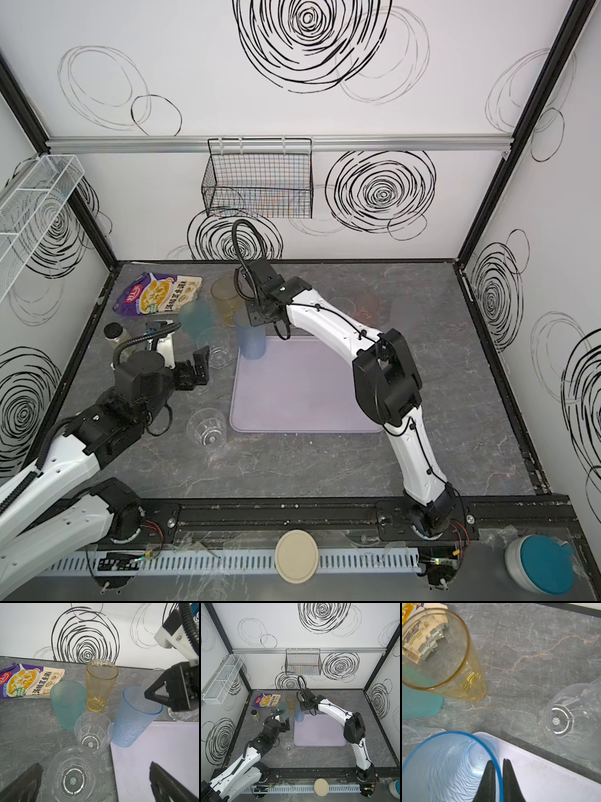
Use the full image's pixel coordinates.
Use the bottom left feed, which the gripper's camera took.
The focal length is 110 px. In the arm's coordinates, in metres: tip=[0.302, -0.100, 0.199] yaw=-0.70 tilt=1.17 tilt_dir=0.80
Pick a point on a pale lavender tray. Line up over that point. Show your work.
Pale lavender tray: at (187, 757)
Going straight down, the gripper lands at: (81, 789)
Offset right in the image ≈ 0.299 m
Offset up in the image ≈ 0.070 m
Image right, in the arm's axes = (cos(yaw), sin(yaw)) = (cos(-0.70), sin(-0.70)) = (0.765, -0.644)
Image up, in the arm's axes = (-sin(yaw), cos(yaw)) = (0.644, 0.765)
Move = offset right * image right + offset up * image up = 0.299 * (0.765, -0.644) + 0.070 * (0.644, 0.765) = (0.274, -0.139) m
Goal = tip + move = (0.302, -0.100) + (0.274, -0.139) = (0.576, -0.239) m
Length of the move = sqrt(0.274^2 + (-0.139)^2) = 0.307 m
Lined up already (within 0.02 m)? 0.307 >= 0.02, so no
